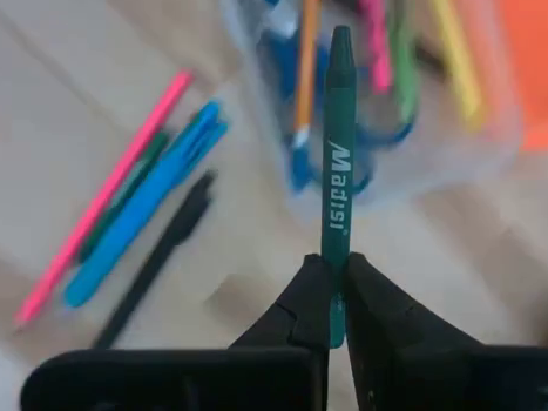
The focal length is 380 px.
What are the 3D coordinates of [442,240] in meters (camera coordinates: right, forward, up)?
(0.109, 0.240, -0.022)

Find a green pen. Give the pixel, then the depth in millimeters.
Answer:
[336, 156], 92 millimeters

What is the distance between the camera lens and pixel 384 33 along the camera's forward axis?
200mm

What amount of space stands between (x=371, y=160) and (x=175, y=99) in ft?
0.380

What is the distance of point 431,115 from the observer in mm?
227

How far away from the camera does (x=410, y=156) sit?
0.228 metres

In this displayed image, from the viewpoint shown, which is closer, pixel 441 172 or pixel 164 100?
pixel 164 100

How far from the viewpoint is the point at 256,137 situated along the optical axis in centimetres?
22.2

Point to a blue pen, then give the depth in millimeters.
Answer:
[147, 203], 208 millimeters

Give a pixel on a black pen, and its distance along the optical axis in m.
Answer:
(157, 268), 0.216 m

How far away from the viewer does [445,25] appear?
206mm

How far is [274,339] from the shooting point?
6.1 centimetres

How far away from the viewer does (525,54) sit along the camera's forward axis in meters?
0.233

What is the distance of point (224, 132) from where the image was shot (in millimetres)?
215

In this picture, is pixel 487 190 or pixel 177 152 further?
pixel 487 190

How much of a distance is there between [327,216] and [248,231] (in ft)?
0.435

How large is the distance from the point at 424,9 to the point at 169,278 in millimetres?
213

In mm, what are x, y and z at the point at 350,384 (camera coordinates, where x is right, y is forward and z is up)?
(49, 240, -114)

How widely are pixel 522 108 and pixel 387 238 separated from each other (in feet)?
0.399

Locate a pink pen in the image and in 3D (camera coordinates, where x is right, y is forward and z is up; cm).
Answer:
(105, 193), at (-9.1, 21.0, 0.7)

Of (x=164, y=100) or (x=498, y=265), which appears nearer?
(x=164, y=100)
